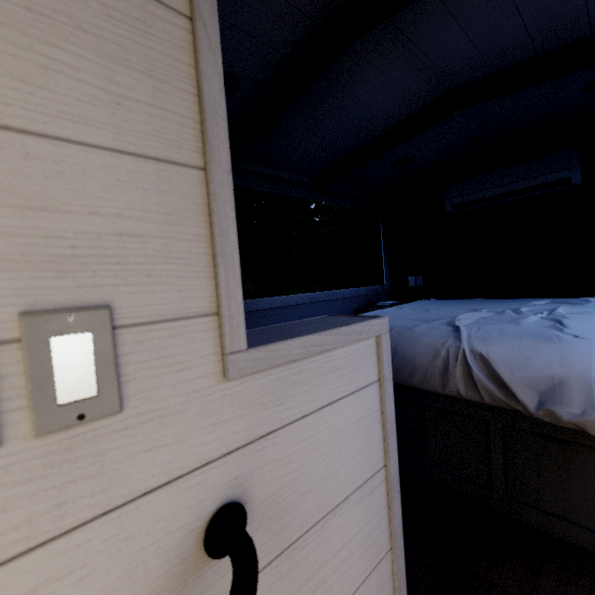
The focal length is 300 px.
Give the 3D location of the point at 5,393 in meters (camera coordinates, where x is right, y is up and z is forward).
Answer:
(-0.30, -0.10, 0.30)

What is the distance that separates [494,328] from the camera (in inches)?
58.4

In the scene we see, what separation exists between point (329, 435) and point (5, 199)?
0.62 metres

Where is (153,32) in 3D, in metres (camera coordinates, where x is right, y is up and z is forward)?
(-0.20, 0.36, 0.41)

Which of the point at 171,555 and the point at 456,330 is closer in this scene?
the point at 171,555

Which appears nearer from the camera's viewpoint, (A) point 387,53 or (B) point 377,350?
(B) point 377,350

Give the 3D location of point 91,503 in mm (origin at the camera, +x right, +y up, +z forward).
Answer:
(-241, -241, 349)

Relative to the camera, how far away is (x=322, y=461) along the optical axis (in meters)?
0.61

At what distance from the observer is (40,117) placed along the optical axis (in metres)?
0.33

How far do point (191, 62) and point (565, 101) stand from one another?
3.03 m

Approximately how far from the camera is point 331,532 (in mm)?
620

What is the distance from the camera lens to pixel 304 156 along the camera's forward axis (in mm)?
2660

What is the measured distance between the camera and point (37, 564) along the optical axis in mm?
316

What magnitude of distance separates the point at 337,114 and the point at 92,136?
2.19 meters

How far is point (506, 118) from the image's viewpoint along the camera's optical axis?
2.51 metres

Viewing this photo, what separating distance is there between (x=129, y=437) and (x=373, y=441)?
556mm

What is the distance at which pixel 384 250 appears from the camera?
4000 mm

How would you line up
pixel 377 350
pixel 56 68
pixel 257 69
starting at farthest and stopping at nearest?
pixel 257 69 > pixel 377 350 > pixel 56 68

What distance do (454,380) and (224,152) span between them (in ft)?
4.49

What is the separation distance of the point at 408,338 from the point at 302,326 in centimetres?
107

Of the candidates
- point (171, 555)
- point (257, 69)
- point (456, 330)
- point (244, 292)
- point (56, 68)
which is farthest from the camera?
point (244, 292)

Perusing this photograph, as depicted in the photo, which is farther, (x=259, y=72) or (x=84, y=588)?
(x=259, y=72)

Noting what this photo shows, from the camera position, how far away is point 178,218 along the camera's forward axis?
0.42m
